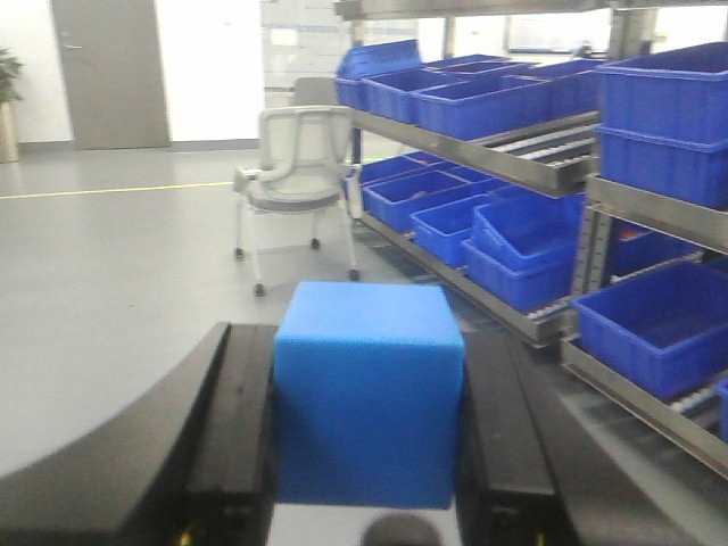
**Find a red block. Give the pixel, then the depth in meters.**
There isn't a red block in this view.

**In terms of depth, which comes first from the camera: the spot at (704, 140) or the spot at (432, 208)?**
Going with the spot at (704, 140).

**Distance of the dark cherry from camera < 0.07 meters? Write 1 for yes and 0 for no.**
I can't spot any dark cherry.

